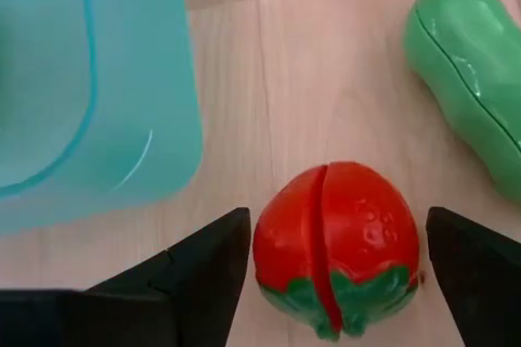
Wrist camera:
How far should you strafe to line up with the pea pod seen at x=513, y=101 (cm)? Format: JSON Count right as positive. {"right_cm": 4.3}
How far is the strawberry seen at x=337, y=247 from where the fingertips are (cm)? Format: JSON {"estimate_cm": 2.6}
